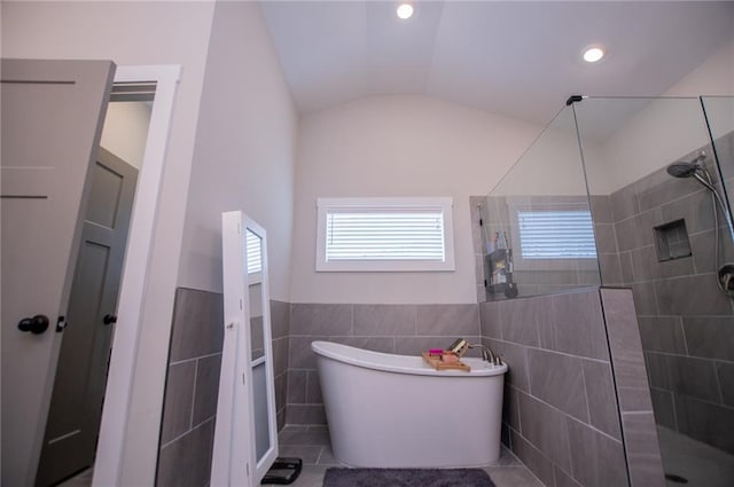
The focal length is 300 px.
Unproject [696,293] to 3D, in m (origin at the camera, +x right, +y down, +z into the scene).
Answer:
(2.08, 0.32, 1.88)

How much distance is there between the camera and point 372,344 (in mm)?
2539

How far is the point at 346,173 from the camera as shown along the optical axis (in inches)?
114

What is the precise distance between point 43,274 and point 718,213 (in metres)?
3.26

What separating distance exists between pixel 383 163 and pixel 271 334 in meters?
1.86

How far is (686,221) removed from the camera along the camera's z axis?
193cm

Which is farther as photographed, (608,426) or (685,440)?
(685,440)

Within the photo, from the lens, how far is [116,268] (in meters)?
2.02

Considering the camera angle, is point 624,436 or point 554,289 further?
point 554,289

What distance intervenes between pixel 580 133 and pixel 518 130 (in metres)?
1.24

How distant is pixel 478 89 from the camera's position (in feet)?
9.14

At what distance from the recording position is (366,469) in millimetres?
1744

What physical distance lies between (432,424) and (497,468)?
47 cm

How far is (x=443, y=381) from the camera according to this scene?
1.78 m

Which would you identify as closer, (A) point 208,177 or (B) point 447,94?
(A) point 208,177

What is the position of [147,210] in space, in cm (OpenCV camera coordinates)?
(-90, -14, 122)

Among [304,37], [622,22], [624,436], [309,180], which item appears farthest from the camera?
[309,180]

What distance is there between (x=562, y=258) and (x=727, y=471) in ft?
4.08

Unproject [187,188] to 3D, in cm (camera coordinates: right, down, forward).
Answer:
(-76, -23, 126)

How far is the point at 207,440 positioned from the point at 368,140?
2.64 meters

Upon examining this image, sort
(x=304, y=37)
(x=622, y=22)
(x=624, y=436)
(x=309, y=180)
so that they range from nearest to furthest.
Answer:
(x=624, y=436) < (x=622, y=22) < (x=304, y=37) < (x=309, y=180)

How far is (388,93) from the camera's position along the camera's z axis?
3072mm

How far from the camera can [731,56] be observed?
181cm
